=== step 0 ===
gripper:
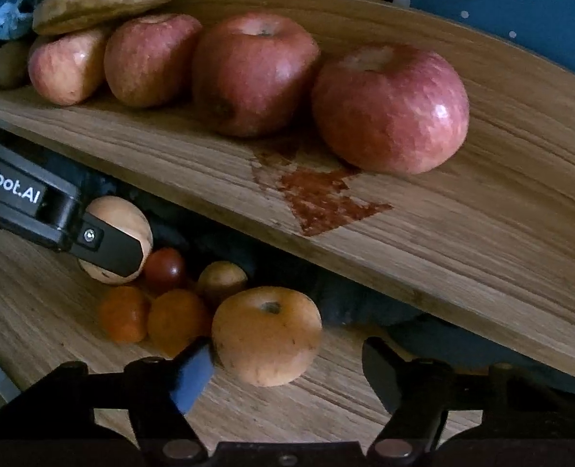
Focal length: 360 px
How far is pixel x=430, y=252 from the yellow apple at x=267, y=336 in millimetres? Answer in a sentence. The distance from pixel x=430, y=252 to the yellow apple at x=267, y=336 is 72 millimetres.
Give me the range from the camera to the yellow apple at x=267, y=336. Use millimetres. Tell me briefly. The yellow apple at x=267, y=336 sits 138 millimetres from the camera.
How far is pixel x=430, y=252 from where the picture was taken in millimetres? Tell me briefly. The camera's distance to pixel x=430, y=252 comes out to 133 millimetres.
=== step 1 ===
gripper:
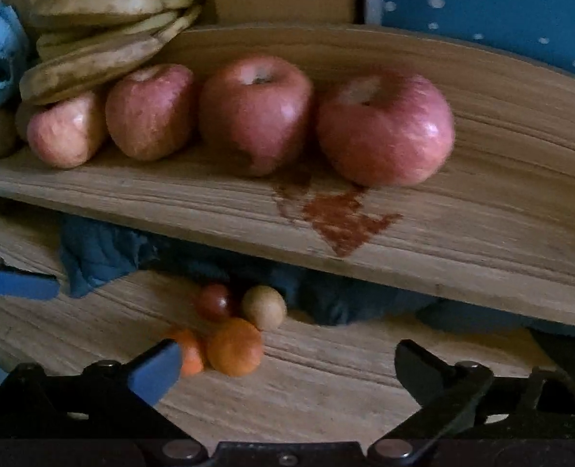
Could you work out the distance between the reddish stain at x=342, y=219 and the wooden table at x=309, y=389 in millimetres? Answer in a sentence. The distance of the reddish stain at x=342, y=219 from the wooden table at x=309, y=389 is about 94 millimetres.
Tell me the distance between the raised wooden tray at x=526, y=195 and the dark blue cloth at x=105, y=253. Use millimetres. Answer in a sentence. From the raised wooden tray at x=526, y=195 to the dark blue cloth at x=105, y=253 it is 271 millimetres.
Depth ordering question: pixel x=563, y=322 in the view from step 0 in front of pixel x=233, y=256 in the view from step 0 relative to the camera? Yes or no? Yes
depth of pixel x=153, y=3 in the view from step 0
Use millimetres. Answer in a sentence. Judging by eye, pixel x=153, y=3 in the view from step 0 is 168 millimetres from the camera.
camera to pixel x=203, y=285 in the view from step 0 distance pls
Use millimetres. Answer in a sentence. The z-distance from the camera to pixel x=203, y=285 in the view from step 0 is 170 millimetres.
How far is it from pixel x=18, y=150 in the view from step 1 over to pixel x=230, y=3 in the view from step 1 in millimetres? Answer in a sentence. A string stretched from pixel x=18, y=150 in the view from step 1 to pixel x=230, y=3 in the view from step 1 would measure 242 millimetres.
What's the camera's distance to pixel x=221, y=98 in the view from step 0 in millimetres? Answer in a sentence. Looking through the camera, pixel x=221, y=98 in the view from step 0 is about 152 millimetres away.
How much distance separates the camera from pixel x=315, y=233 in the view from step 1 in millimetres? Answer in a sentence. From where the picture was taken, pixel x=315, y=233 in the view from step 1 is about 174 millimetres away.
